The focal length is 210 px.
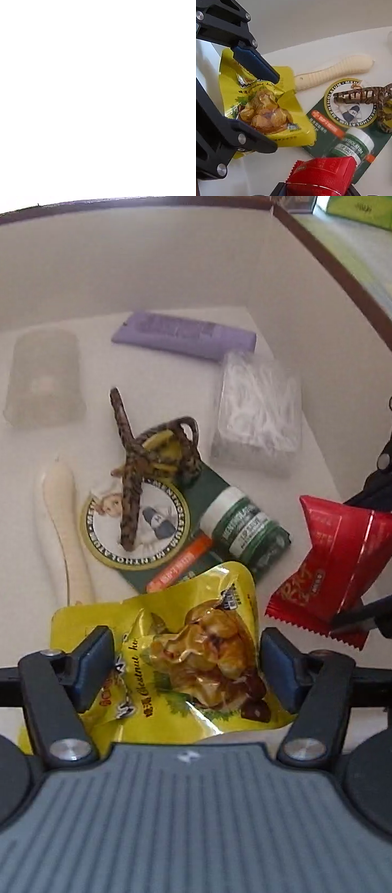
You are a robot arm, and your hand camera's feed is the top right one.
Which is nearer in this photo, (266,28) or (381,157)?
(381,157)

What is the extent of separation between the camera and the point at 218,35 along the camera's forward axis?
0.143 metres

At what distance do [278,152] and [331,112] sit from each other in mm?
64

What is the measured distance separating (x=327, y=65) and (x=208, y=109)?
6.18 inches

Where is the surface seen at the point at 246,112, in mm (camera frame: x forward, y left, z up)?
(148, 34, -10)

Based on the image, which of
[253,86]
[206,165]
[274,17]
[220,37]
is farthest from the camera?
[274,17]

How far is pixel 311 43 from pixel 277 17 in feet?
0.185

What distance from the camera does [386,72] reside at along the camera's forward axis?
0.224 m

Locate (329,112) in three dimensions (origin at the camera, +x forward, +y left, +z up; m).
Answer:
(0.208, -0.035, -0.014)

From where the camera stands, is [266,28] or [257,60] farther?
[266,28]

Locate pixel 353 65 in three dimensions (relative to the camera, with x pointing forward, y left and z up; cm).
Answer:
(22.5, -6.4, 3.6)

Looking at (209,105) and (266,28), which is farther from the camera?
(266,28)

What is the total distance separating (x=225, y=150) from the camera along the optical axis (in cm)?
11.1

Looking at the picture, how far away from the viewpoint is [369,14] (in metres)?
0.244

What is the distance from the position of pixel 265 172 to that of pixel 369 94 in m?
0.130

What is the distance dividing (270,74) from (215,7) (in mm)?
70

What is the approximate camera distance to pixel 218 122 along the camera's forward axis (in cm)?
10.5

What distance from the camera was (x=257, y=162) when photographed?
0.195 m

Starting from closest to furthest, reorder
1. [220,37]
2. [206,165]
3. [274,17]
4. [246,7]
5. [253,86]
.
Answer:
[206,165] → [220,37] → [253,86] → [246,7] → [274,17]

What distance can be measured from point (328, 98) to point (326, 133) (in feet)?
0.125

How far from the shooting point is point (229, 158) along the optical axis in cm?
11.2

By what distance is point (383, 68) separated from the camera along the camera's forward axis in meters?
0.227

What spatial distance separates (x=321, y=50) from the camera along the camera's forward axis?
24.7cm
